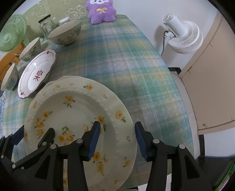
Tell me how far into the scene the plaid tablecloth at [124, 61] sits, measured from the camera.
8.1 inches
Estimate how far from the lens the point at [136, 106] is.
6.6 inches
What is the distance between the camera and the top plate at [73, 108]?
5.4 inches
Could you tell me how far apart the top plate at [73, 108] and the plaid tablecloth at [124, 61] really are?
6.2 inches
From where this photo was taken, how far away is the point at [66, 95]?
5.3 inches
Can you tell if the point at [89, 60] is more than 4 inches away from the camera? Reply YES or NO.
YES
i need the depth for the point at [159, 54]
8.7 inches
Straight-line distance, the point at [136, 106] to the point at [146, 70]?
3.7 inches
